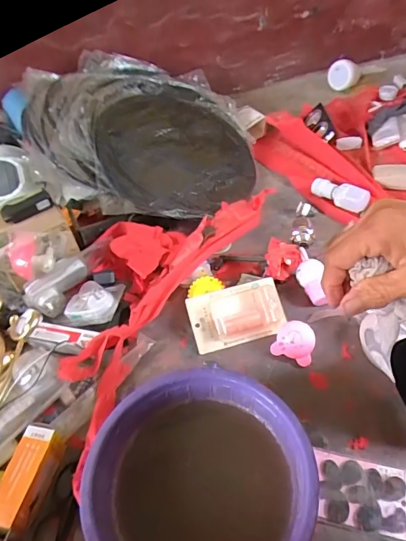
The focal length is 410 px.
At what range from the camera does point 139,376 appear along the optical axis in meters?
0.759

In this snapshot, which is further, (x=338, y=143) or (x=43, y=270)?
(x=338, y=143)

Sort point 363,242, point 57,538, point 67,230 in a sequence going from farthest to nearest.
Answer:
point 67,230, point 57,538, point 363,242

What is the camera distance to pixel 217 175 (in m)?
1.069

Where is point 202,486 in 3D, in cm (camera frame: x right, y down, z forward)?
(-0.1, 31.7, 60.6)

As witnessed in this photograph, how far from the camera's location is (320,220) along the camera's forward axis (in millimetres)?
1005

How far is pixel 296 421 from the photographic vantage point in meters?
0.557

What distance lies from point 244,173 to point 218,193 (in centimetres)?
11.7

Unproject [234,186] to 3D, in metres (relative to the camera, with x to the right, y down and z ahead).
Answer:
(0.083, -0.224, 1.098)

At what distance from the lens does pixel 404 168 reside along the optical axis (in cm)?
106.5

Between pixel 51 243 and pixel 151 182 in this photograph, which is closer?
pixel 51 243

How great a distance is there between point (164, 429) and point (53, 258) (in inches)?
16.07

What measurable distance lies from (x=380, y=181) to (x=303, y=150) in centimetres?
23.3

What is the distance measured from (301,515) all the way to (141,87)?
1078 millimetres

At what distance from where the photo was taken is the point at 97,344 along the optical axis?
2.410ft

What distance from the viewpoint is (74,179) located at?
39.56 inches

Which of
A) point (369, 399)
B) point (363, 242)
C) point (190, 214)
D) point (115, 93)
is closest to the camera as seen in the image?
point (363, 242)

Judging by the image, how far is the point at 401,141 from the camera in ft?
3.882

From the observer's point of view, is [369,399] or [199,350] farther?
[199,350]

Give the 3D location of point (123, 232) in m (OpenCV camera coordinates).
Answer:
(-0.175, -0.084, 0.912)

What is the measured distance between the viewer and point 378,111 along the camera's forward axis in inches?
50.77

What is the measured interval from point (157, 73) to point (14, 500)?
3.597ft

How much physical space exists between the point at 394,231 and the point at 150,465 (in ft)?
1.669
